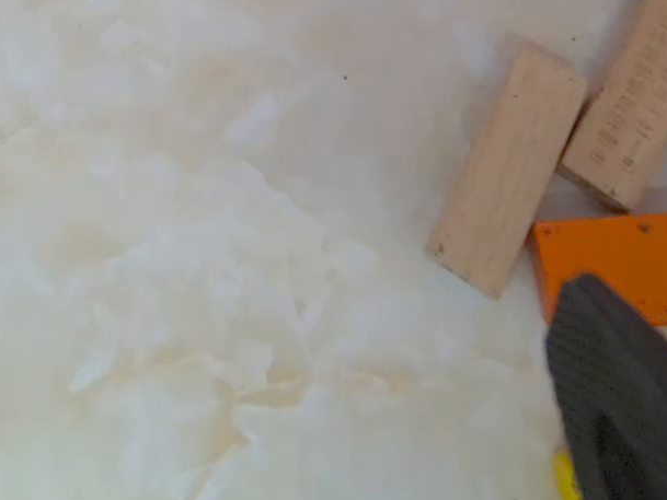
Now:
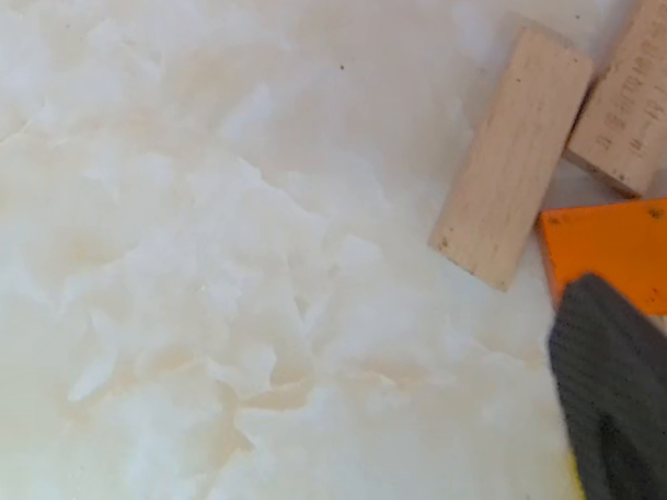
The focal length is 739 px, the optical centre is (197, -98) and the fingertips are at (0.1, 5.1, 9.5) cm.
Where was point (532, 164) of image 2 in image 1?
[526, 177]
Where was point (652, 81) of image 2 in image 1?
[643, 102]
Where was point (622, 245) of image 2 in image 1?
[611, 258]
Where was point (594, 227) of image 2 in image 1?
[584, 239]
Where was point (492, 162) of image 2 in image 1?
[488, 174]
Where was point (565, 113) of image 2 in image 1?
[560, 129]
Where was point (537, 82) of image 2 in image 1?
[533, 99]
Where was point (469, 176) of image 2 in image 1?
[466, 187]
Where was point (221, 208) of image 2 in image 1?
[224, 209]
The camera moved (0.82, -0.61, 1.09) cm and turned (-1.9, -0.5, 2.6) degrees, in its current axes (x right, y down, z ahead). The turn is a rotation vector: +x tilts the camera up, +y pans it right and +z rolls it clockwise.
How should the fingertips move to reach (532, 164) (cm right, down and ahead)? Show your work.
In image 1: (526, 177)
Lens distortion: small
With the camera's turn undone = (526, 177) rotated by (1.9, 0.5, -2.6) degrees = (541, 135)
Shift in y = 135 - 164 = -29 px
Pixels from centre = 135 - (-98) = 233 px
Depth = (focal length * move down - pixels from centre * move ahead) / shift = (739 * (-0.61) - 233 * 1.09) / (-29) = (-450.79 - 253.97) / (-29) = -704.76 / (-29) = 24.3 cm
Right of the camera: about 11.0 cm
Down from the camera: about 8.0 cm
Offset = (right, down, depth) - fingertips = (11.0, 8.0, 24.3) - (0.1, 5.1, 9.5) = (10.9, 2.9, 14.8) cm
Would closing now pinch that exact spot? no
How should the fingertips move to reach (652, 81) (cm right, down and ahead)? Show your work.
In image 1: (643, 102)
Lens distortion: small
With the camera's turn undone = (643, 102) rotated by (1.9, 0.5, -2.6) degrees = (656, 56)
Shift in y = 56 - 81 = -25 px
Pixels from centre = 56 - (-98) = 154 px
Depth = (focal length * move down - pixels from centre * move ahead) / shift = (739 * (-0.61) - 154 * 1.09) / (-25) = (-450.79 - 167.86) / (-25) = -618.65 / (-25) = 24.7 cm
Right of the camera: about 15.2 cm
Down from the camera: about 5.6 cm
Offset = (right, down, depth) - fingertips = (15.2, 5.6, 24.7) - (0.1, 5.1, 9.5) = (15.1, 0.5, 15.2) cm
Would closing now pinch that exact spot? no
